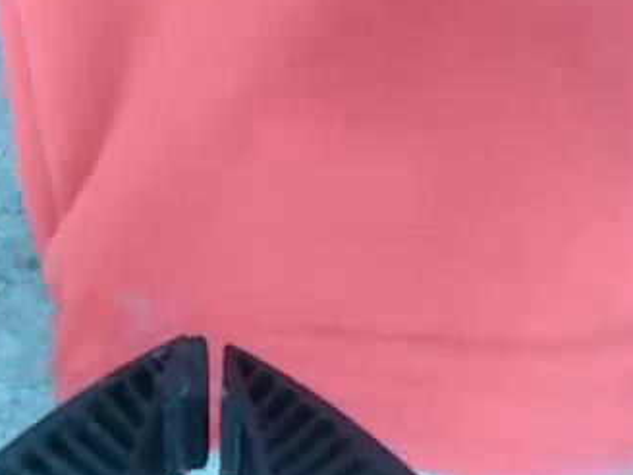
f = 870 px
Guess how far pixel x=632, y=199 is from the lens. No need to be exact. It's 20cm away.
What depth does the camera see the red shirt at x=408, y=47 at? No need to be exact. The depth is 18cm.
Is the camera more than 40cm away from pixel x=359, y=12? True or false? False.
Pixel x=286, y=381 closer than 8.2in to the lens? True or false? True.
